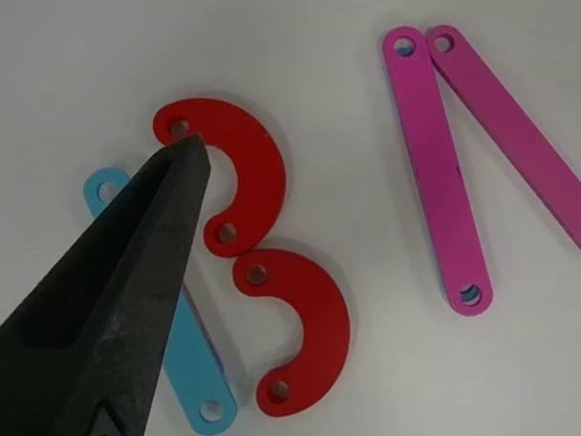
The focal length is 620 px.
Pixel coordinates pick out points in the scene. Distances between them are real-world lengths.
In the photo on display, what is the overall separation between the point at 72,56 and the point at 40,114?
0.029m

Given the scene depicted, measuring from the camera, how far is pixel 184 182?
0.113m

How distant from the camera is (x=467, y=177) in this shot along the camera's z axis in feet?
0.890

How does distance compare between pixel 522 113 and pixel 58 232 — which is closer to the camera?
pixel 522 113

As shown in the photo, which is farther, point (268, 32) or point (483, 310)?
point (268, 32)

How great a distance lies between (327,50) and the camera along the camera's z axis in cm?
27.8

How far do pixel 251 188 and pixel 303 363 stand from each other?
0.078 metres

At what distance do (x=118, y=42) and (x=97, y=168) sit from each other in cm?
5.7

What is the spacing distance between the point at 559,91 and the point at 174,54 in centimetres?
17.7

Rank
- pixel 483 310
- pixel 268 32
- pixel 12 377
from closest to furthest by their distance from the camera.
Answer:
pixel 12 377
pixel 483 310
pixel 268 32

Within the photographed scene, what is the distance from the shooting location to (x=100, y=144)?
286 millimetres

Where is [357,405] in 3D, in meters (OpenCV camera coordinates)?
(0.031, 0.082, 0.274)

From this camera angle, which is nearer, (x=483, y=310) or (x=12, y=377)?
(x=12, y=377)

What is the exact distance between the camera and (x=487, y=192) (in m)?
0.270

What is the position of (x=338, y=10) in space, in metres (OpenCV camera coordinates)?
(0.023, -0.095, 0.277)

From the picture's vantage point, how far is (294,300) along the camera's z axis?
10.63 inches

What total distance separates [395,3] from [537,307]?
0.154m

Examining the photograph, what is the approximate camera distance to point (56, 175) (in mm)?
288

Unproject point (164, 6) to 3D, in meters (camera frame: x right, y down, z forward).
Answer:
(-0.055, -0.096, 0.285)

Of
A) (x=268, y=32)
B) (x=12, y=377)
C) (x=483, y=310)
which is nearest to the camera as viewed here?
(x=12, y=377)

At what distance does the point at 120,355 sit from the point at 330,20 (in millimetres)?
222

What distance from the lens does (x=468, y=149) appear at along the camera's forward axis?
0.890 ft

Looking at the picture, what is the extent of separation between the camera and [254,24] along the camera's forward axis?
0.281 metres
